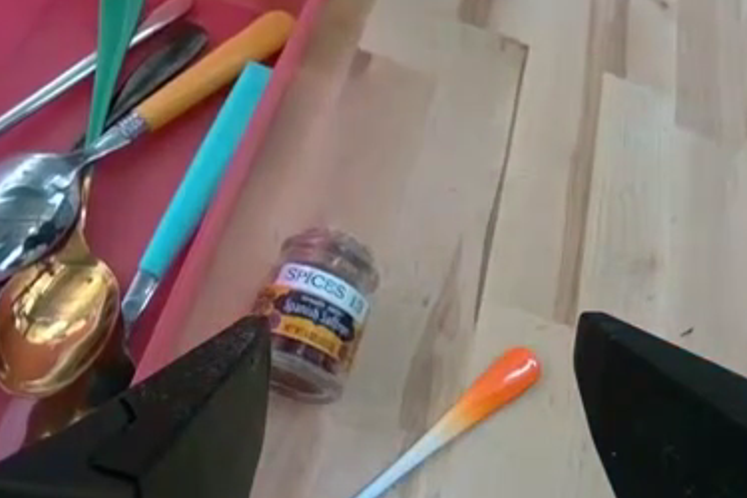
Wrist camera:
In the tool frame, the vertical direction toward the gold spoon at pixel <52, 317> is down.
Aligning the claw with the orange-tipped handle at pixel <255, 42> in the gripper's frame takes 6.2 cm left and 3.3 cm up.
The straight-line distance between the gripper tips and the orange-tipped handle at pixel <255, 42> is 22.8 cm.
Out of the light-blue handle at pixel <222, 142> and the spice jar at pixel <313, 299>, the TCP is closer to the spice jar.
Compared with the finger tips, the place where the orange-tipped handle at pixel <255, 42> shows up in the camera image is higher.
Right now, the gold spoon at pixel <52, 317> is 15.2 cm from the gripper tips.
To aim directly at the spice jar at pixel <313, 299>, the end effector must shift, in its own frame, down.
